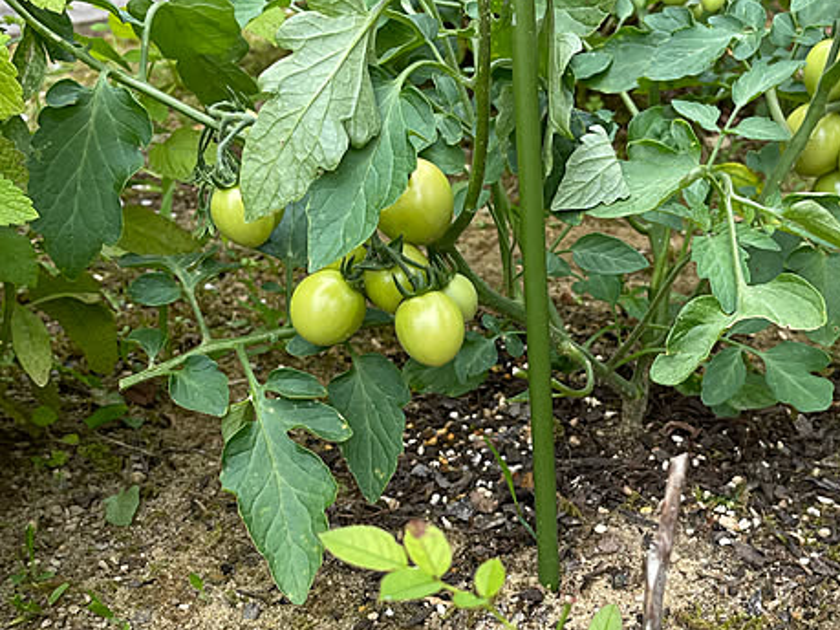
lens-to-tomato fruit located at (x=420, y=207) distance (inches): 38.5
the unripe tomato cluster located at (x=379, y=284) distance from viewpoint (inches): 39.7
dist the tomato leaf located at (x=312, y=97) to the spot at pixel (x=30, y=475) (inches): 15.7
